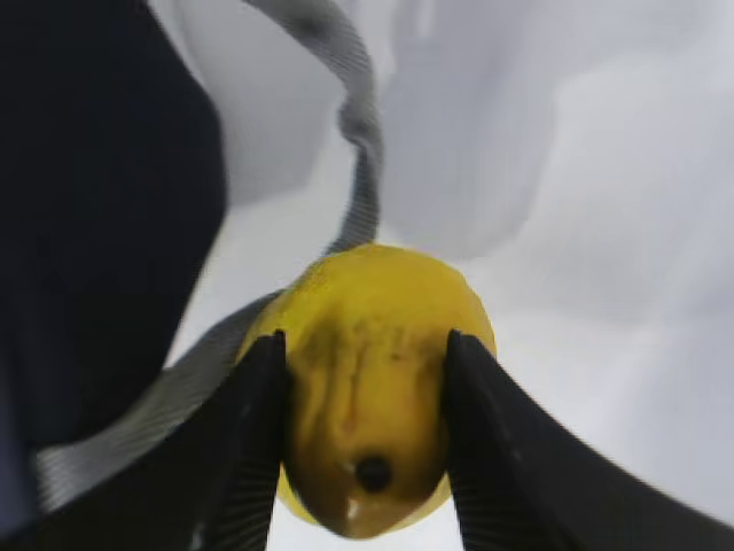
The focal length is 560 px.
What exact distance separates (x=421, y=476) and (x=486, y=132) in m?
0.17

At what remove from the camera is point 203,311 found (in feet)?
0.92

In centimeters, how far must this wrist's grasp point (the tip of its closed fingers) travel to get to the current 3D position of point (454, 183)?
13.2

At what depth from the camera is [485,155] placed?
230mm

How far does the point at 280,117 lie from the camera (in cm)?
25.7

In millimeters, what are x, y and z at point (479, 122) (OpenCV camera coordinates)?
(45, -54, 230)

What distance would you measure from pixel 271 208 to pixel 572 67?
14.1 cm

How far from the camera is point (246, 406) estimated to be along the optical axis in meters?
0.09

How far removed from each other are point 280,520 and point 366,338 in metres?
0.22

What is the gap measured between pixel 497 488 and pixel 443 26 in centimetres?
19.8

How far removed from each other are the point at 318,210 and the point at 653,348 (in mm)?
149

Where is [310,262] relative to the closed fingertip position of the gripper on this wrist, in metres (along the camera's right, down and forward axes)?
(-0.026, -0.022, 0.137)

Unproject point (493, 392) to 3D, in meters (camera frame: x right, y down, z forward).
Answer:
(0.020, 0.022, 0.092)

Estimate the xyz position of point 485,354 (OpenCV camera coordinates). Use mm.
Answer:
(22, 19, 106)

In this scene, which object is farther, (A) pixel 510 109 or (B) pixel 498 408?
(A) pixel 510 109

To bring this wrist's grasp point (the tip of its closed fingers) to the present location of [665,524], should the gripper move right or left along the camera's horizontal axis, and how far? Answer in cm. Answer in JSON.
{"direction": "right", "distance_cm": 3.2}

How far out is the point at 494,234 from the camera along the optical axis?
0.761ft

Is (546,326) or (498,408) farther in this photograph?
(546,326)

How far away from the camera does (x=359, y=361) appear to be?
0.10m

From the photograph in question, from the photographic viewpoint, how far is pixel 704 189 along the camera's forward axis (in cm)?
20.6

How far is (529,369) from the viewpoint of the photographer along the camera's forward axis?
0.768 ft

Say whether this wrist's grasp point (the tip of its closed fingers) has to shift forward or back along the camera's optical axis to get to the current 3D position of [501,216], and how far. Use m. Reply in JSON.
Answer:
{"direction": "forward", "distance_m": 0.109}

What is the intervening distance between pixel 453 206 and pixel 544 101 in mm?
53

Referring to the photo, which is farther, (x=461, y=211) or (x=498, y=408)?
(x=461, y=211)

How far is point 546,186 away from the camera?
0.732 ft
